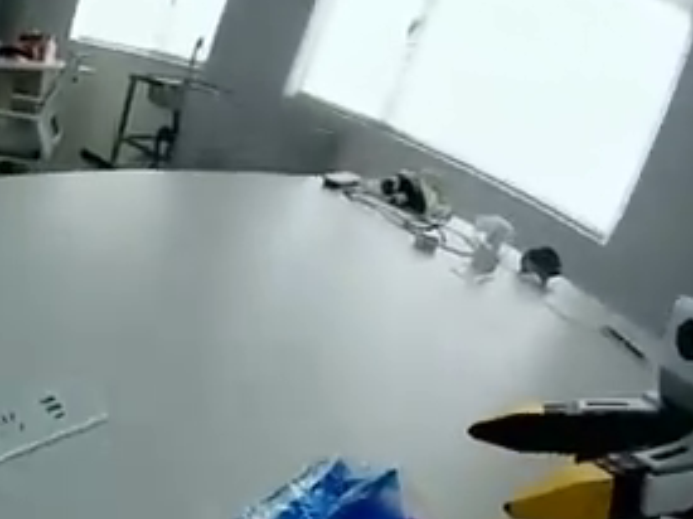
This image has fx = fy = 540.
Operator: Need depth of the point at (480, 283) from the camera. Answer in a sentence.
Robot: The point at (480, 283) sits about 115 cm away.
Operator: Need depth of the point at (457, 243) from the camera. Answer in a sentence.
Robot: The point at (457, 243) sits about 145 cm away.
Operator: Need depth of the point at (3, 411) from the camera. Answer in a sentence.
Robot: The point at (3, 411) sits about 33 cm away.
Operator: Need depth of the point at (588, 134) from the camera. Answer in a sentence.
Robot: The point at (588, 134) sits about 205 cm away.
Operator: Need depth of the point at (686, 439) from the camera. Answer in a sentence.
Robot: The point at (686, 439) sits about 22 cm away.
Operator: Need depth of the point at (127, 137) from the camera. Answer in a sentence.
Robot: The point at (127, 137) sits about 301 cm away.
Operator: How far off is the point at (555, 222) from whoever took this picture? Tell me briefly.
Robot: Roughly 212 cm.
